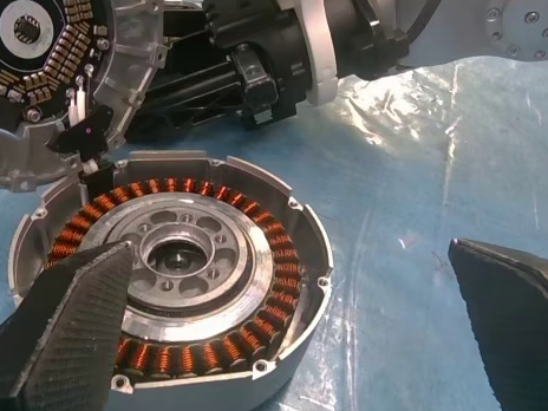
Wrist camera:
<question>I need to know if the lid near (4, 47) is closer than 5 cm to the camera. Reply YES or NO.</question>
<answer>NO.</answer>
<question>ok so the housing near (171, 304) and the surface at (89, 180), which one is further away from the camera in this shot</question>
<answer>surface at (89, 180)</answer>
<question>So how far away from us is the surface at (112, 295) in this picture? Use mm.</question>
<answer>91</answer>
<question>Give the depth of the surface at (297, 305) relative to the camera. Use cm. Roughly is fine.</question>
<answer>14</answer>
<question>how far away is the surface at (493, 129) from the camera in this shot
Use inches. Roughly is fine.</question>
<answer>11</answer>
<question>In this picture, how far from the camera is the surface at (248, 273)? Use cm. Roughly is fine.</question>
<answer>14</answer>
